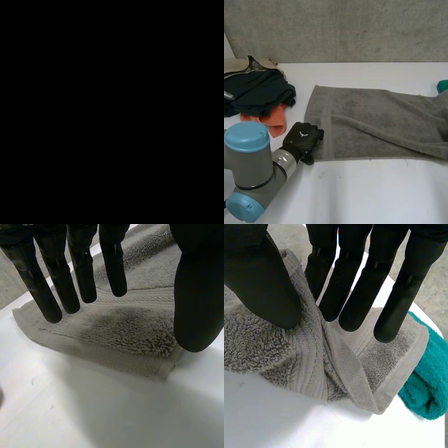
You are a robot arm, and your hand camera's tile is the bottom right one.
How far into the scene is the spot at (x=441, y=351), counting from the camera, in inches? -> approximately 13.6 inches
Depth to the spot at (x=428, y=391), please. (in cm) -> approximately 27.4 centimetres
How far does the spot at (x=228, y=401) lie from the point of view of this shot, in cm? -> approximately 15.6 centimetres
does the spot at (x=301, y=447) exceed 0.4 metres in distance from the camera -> no
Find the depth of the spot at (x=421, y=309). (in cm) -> approximately 64.7 centimetres
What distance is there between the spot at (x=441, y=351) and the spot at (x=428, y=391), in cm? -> approximately 10.4 centimetres
